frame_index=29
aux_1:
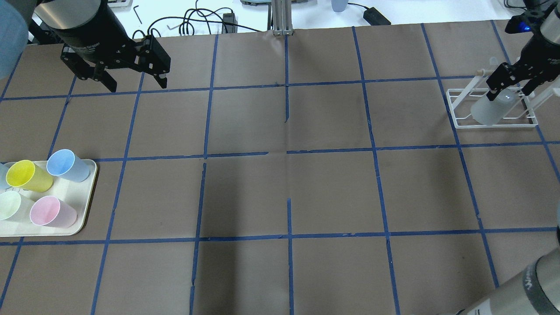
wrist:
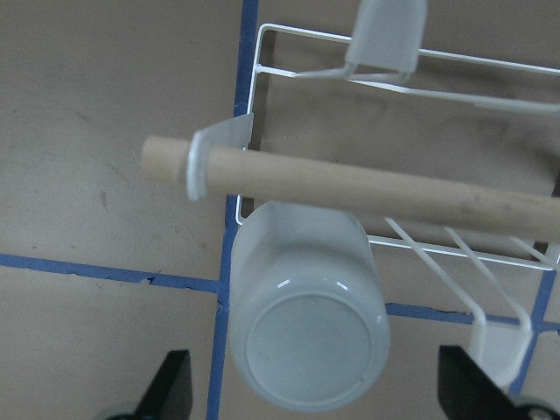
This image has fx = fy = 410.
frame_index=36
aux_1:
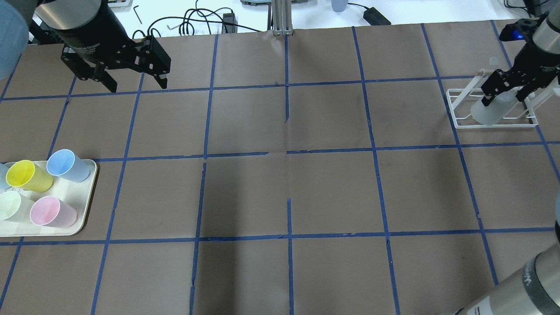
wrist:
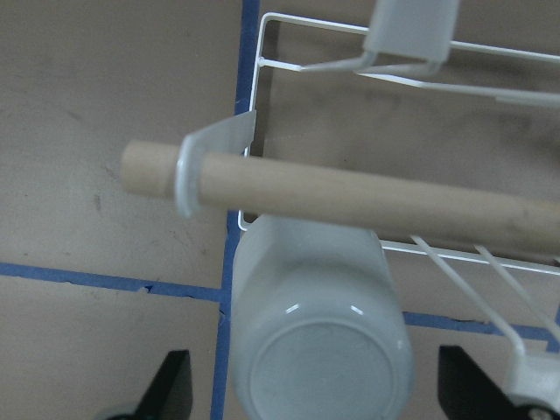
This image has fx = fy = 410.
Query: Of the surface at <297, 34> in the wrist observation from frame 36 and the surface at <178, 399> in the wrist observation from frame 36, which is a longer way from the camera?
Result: surface at <297, 34> in the wrist observation from frame 36
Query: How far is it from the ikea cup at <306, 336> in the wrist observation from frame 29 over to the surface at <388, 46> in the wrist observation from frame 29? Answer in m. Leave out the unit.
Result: 0.096
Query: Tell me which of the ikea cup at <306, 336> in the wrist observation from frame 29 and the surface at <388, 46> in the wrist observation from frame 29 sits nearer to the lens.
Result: surface at <388, 46> in the wrist observation from frame 29
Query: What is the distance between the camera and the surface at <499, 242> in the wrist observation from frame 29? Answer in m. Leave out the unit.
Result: 0.297
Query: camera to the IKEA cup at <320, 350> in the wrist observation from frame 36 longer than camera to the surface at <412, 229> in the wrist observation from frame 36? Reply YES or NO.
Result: YES
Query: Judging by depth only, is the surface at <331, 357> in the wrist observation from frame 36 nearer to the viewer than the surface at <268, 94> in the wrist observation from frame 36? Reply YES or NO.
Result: YES
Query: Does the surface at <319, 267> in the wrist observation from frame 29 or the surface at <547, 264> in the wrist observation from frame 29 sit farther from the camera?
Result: surface at <547, 264> in the wrist observation from frame 29
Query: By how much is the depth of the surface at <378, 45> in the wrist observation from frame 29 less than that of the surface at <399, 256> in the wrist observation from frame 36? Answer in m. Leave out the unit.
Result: 0.165
